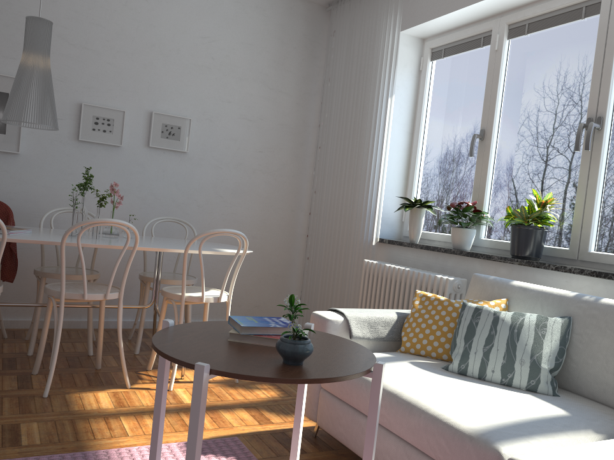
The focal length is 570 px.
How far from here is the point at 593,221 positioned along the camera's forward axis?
2.91m

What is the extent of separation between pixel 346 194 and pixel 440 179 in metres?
0.78

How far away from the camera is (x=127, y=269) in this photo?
3.06 metres

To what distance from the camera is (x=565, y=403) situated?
6.74 feet

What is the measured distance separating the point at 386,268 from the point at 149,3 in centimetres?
272

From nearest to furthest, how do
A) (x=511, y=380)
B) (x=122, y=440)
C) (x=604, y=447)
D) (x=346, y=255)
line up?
(x=604, y=447) → (x=511, y=380) → (x=122, y=440) → (x=346, y=255)

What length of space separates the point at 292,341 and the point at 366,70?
3378 millimetres

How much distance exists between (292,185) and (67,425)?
3003mm

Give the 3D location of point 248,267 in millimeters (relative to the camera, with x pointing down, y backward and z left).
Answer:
(325, -4916, 511)

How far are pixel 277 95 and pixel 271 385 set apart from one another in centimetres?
261

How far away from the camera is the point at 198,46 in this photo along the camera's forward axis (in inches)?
180

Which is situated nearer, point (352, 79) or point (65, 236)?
point (65, 236)

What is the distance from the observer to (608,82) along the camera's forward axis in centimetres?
290

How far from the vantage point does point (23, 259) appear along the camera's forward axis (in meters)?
4.08

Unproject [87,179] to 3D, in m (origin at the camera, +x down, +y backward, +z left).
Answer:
(-0.30, -3.38, 1.32)

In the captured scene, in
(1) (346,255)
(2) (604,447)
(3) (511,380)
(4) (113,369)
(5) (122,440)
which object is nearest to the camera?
(2) (604,447)

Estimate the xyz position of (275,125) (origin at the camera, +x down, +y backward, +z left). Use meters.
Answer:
(-0.91, -4.94, 0.27)

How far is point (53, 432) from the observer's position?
2.41 meters

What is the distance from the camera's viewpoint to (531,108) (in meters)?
3.36

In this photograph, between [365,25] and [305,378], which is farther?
[365,25]

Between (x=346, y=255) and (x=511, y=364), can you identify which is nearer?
(x=511, y=364)

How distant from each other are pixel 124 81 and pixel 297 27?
1.59m

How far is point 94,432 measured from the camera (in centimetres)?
245
